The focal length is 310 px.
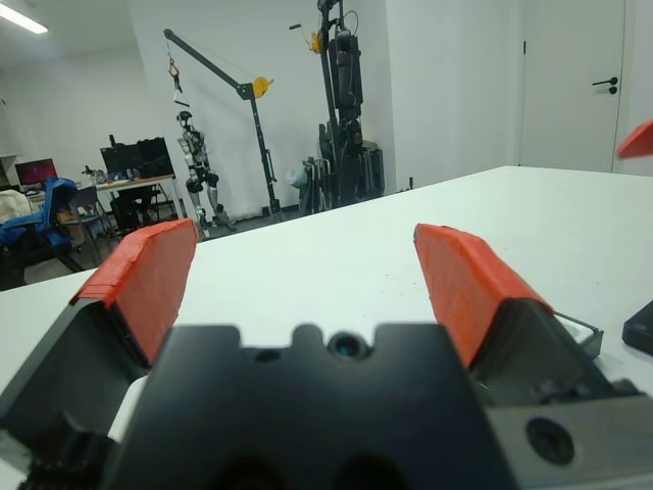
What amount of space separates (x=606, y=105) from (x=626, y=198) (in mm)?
1870

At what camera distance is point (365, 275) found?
43.4cm

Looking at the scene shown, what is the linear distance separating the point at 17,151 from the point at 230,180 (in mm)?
2357

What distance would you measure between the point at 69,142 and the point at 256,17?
2368 mm

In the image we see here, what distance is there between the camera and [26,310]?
1.722 ft

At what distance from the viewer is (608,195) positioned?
602 mm

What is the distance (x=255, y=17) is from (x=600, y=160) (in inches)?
112.16

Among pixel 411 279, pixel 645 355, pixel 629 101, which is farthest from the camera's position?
pixel 629 101

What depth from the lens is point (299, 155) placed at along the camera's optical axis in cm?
311.9

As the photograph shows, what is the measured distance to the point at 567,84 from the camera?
6.397 feet

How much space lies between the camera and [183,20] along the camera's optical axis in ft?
8.54

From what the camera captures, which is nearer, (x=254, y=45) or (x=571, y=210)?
(x=571, y=210)

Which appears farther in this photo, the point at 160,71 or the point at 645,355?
the point at 160,71

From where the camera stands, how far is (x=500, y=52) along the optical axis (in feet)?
7.21

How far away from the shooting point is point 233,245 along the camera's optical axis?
2.054ft

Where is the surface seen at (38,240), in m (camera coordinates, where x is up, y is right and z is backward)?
(0.119, -1.948, -2.201)

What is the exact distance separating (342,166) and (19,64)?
3497 millimetres

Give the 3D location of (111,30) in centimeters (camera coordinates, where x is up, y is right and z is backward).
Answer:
(224.5, -193.5, -298.4)

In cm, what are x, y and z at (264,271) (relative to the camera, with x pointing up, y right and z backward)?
(-2.3, -6.8, -49.2)

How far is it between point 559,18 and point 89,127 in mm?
4181

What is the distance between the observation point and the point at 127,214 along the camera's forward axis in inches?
132.32

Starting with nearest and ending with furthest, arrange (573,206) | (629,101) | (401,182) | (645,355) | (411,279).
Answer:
(645,355)
(411,279)
(573,206)
(629,101)
(401,182)

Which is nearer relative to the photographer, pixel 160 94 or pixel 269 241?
pixel 269 241
